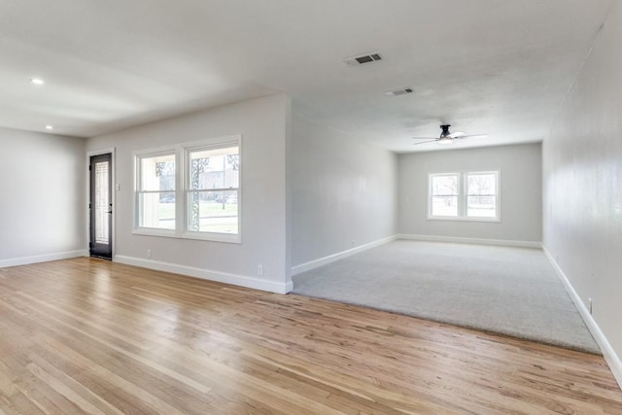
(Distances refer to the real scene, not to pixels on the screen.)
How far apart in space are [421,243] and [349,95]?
5662 millimetres

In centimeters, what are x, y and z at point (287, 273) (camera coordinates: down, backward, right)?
(88, -422, -32)

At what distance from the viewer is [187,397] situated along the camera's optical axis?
1.97 meters

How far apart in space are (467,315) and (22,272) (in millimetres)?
6764

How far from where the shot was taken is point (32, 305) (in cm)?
364

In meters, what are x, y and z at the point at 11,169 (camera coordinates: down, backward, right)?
(-0.70, -5.89, -5.55)

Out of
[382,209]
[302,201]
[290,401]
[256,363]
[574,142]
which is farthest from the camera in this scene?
[382,209]

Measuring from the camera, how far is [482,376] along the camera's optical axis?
2.21 m

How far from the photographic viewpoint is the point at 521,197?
8.03 meters

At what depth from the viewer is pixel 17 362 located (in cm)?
239

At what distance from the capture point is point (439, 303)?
3693mm

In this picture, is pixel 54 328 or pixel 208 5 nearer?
pixel 208 5

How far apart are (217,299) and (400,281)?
8.53 ft

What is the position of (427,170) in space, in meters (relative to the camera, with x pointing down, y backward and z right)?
(-1.08, -9.28, 3.39)

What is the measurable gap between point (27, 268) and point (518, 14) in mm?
7730

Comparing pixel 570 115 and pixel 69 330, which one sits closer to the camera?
pixel 69 330

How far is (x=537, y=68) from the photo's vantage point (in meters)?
3.35

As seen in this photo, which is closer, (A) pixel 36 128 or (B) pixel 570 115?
(B) pixel 570 115

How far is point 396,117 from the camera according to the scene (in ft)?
17.5

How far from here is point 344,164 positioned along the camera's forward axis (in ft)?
21.7

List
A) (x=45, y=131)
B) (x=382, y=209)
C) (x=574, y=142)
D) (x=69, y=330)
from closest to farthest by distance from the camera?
(x=69, y=330) < (x=574, y=142) < (x=45, y=131) < (x=382, y=209)

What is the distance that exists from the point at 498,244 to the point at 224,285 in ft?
23.4

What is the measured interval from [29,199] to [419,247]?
8.42m
